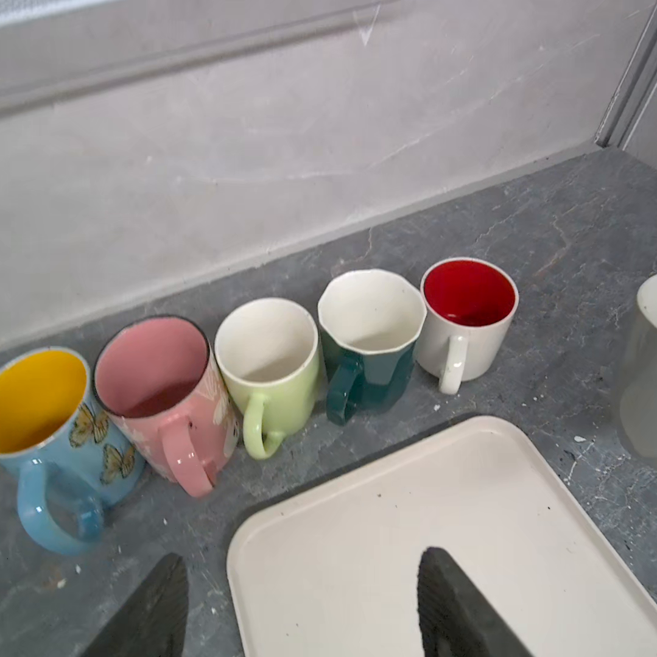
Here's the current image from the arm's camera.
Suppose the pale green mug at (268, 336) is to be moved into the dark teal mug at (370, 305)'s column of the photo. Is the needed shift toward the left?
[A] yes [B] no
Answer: B
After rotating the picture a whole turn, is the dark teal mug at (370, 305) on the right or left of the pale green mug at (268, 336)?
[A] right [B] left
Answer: A
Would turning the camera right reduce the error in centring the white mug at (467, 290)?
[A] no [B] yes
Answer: B
